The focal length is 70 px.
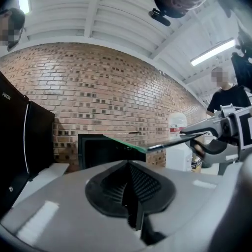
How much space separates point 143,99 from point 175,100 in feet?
3.422

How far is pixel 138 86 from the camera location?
101.7cm

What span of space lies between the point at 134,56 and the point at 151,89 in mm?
734

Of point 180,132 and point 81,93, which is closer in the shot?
point 180,132

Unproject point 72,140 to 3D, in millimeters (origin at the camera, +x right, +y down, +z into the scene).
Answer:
(-512, 145, 609)

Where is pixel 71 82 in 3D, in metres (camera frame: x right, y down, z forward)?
(-0.591, -0.481, 0.629)

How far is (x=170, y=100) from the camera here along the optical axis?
1374 millimetres

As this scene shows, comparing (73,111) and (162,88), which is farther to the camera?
(162,88)

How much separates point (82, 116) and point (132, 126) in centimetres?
57.6

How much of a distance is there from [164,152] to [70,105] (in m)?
1.474

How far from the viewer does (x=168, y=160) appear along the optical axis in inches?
35.30

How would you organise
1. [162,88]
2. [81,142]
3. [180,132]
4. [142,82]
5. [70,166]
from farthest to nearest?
[162,88], [142,82], [70,166], [81,142], [180,132]

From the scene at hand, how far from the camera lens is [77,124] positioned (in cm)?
64.4

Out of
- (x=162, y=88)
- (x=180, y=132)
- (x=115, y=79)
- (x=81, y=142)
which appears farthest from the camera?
(x=162, y=88)

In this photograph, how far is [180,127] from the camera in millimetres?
820

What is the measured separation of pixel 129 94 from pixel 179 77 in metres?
2.195

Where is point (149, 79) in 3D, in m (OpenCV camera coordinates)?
(0.426, -0.833, 1.157)

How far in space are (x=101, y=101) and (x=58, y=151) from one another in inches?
26.65

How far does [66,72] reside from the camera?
59.8 centimetres

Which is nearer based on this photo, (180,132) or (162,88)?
(180,132)

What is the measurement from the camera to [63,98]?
1.933 feet

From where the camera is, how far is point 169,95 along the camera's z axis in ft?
4.565

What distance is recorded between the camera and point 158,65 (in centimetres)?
137.8
